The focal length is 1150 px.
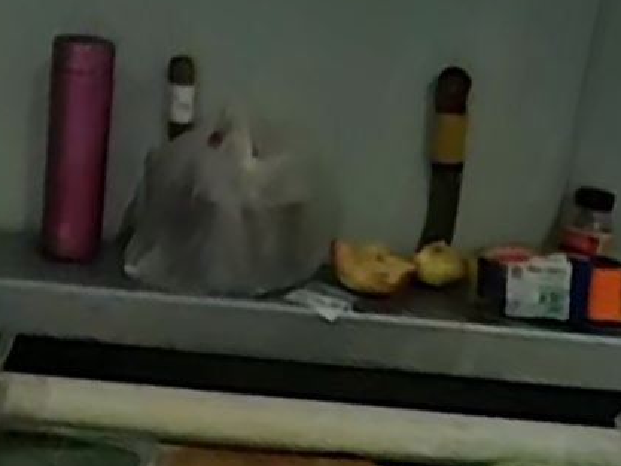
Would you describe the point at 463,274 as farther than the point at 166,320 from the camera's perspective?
Yes

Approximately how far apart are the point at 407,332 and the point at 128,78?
1.308 feet

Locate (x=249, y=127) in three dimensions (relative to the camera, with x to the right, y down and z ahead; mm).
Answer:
(-67, -115, 1260)

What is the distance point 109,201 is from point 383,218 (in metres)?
0.350

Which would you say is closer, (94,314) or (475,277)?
(94,314)

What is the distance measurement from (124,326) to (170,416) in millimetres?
103

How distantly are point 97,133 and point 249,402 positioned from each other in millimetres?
320

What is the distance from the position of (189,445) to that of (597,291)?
0.479 m

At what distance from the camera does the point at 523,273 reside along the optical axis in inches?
49.94

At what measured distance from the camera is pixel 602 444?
1.251m

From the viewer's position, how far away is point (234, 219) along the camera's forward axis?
114.6cm

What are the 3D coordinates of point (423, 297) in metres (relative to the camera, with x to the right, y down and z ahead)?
(0.123, 0.070, 1.263)

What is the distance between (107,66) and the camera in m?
1.152

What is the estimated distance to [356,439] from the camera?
1227 mm

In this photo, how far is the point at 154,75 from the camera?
122.0cm

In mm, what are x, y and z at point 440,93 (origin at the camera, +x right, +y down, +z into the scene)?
(144, -156, 1298)

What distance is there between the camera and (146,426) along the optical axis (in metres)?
1.173

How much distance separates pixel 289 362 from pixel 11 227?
34.6 cm

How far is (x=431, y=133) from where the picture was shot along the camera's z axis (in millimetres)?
1336

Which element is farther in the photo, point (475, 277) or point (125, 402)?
point (475, 277)

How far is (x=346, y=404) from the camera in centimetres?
121.5
